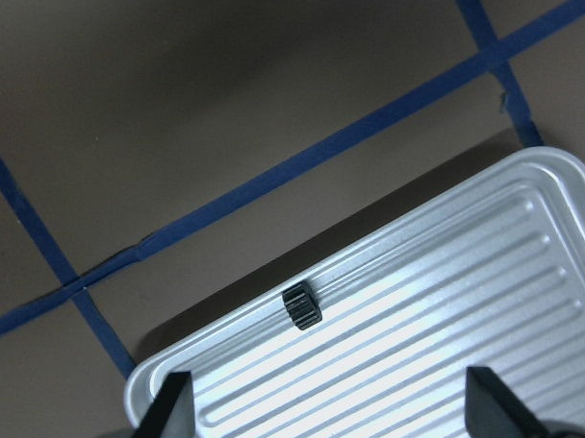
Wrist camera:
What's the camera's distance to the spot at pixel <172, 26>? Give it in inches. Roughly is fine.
~8in
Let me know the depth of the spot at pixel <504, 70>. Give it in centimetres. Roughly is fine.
~21cm
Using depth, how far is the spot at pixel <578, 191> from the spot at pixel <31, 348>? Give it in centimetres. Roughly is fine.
~29cm
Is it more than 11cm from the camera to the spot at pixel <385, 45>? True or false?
true
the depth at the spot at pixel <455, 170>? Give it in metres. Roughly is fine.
~0.22m
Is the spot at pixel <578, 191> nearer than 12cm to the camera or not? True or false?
false
